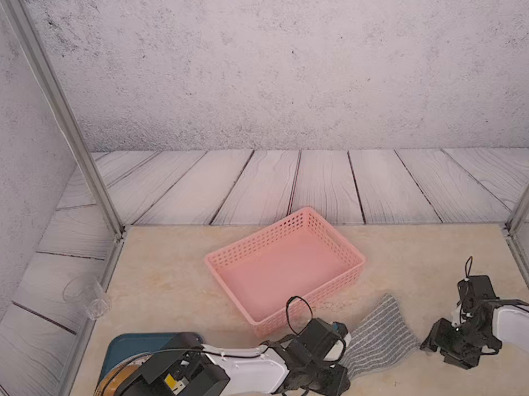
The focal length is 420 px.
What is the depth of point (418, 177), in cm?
115.1
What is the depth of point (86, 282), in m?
1.023
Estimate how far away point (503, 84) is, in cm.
95.2
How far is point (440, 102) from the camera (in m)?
0.985
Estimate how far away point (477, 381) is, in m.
0.927
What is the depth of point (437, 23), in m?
0.858
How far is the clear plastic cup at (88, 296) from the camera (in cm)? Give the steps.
Endpoints: (67, 280), (108, 311)
True size ≈ 11.9 cm
Size in pixels = sqrt((108 - 67)^2 + (311 - 280)^2) = 51 px
Depth = focal length * true size / size in pixels = 420 * 11.9 / 51 = 98.0 cm
